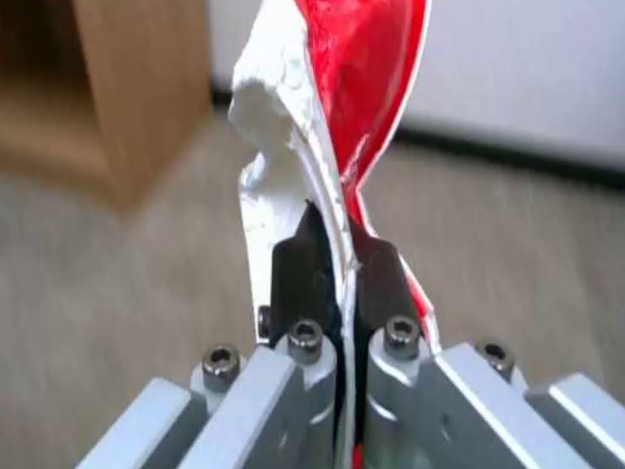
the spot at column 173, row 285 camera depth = 24.7 inches
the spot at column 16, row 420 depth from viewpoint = 18.4 inches
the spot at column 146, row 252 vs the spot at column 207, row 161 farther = The spot at column 207, row 161
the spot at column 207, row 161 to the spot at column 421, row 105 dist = 16.2 inches
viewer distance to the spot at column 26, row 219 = 27.2 inches
